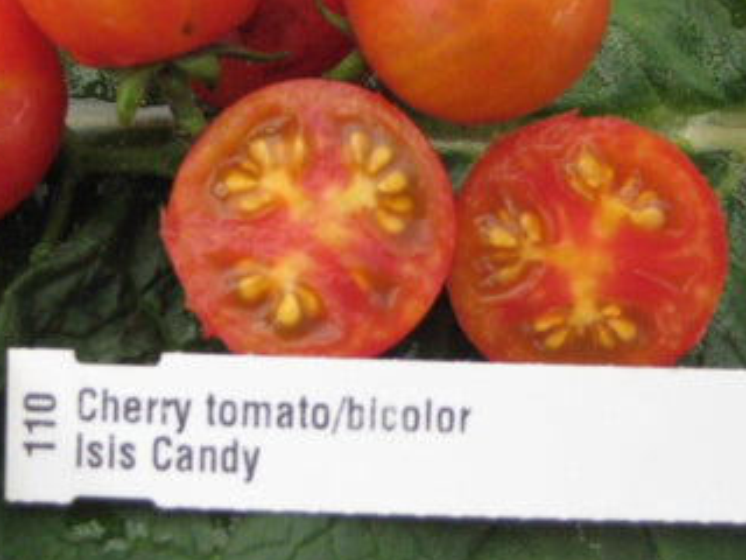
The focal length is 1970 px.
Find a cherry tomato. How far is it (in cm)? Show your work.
Pixel: (311, 222)
Opposite edges: (166, 246), (451, 199)
Size in the image = sqrt((451 - 166)^2 + (246 - 199)^2) = 289 px
Physical size: about 2.9 cm
Depth = focal length * physical size / size in the image = 1970 * 2.9 / 289 = 19.8 cm
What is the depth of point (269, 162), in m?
0.195
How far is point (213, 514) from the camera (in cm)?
20.8
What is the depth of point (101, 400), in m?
0.204
